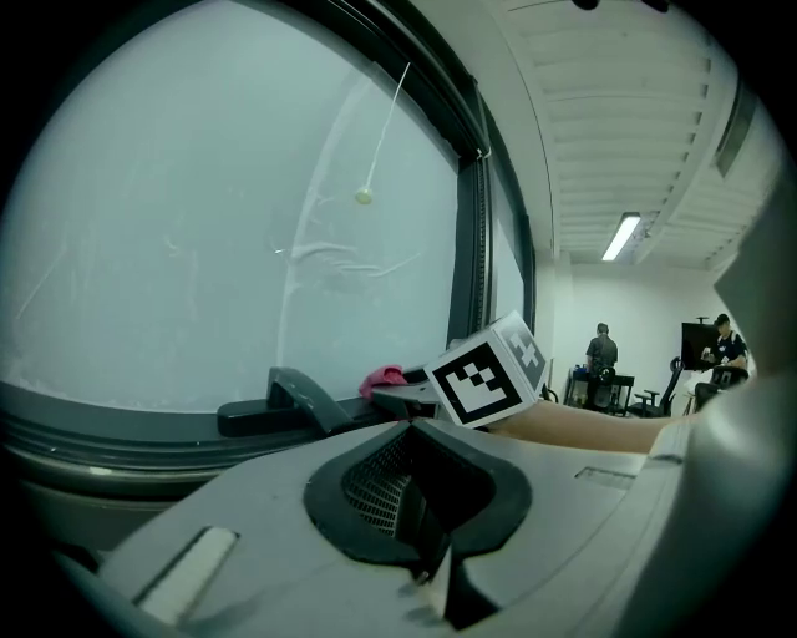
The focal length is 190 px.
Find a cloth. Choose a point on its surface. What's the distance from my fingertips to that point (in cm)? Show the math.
Where the fingertips would meet: at (412, 406), depth ≈ 11.0 cm
Cloth: at (381, 376), depth ≈ 22.6 cm
Ahead = object depth - fingertip depth = 22.6 - 11.0 = 11.6 cm
Right of the fingertips ≈ -3.0 cm
Down from the fingertips ≈ 1.7 cm
Straight-line distance = √(ahead² + right² + down²) = √(11.6² + (-3.0)² + 1.7²) = 12.1 cm
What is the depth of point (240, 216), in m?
0.147
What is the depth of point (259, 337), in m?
0.175
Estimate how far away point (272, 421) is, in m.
0.136
